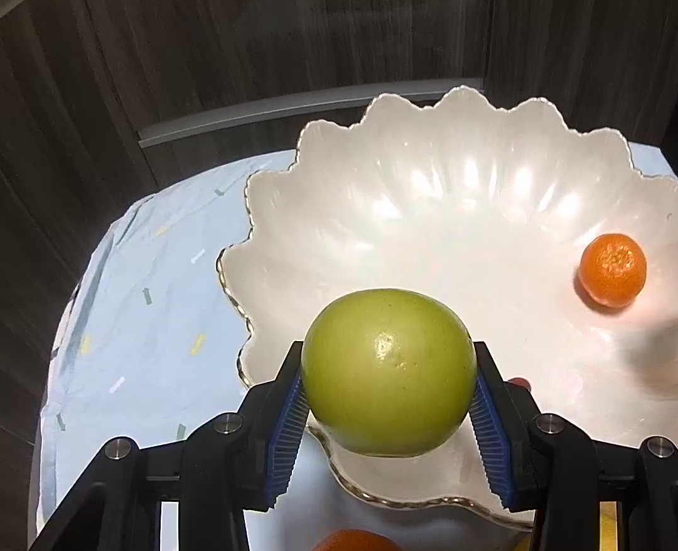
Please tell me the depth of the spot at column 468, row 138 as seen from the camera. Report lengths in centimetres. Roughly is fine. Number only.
27
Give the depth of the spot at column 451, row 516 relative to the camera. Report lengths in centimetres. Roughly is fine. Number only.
15
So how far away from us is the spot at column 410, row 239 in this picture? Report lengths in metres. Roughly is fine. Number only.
0.26
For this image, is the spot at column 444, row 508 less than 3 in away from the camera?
Nope
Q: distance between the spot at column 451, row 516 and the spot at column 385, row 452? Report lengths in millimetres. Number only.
110
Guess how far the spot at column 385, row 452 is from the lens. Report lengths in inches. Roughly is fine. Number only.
3
